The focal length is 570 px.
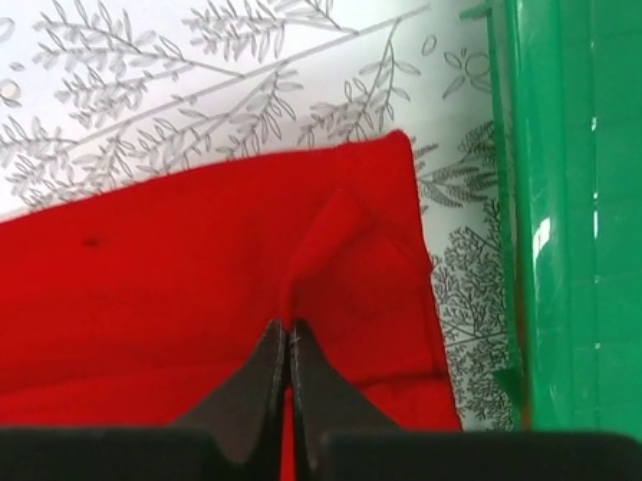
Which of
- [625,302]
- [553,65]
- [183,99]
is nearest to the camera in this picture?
[553,65]

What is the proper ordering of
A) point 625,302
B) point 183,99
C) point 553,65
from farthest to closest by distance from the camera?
1. point 625,302
2. point 183,99
3. point 553,65

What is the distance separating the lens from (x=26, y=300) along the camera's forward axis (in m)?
0.205

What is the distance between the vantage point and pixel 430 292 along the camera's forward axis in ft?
0.686

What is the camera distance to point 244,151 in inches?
7.70

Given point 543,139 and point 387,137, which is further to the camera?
point 387,137

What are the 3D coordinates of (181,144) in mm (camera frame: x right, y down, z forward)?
(-48, -33, 194)

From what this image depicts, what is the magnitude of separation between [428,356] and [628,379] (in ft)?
0.264

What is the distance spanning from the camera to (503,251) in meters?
0.208

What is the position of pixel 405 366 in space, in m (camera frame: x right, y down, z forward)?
(0.031, 0.047, 0.211)

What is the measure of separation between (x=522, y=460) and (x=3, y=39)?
206mm

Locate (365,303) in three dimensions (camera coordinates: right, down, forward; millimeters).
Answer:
(16, 23, 206)

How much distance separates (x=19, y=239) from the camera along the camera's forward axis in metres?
0.200

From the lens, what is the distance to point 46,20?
0.597ft

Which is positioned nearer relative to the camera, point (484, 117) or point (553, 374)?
point (553, 374)

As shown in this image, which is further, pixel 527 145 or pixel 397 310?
pixel 397 310

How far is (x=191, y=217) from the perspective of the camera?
0.654 ft

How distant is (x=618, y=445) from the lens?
0.034 m

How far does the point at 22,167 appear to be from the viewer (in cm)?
19.4

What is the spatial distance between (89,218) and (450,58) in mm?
136

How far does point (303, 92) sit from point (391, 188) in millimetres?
44

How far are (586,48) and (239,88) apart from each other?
115 millimetres

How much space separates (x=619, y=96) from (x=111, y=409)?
0.706 feet
